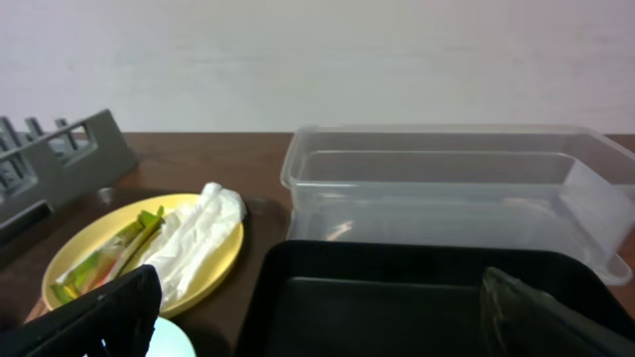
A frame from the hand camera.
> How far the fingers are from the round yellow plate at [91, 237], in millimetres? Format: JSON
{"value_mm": 353}
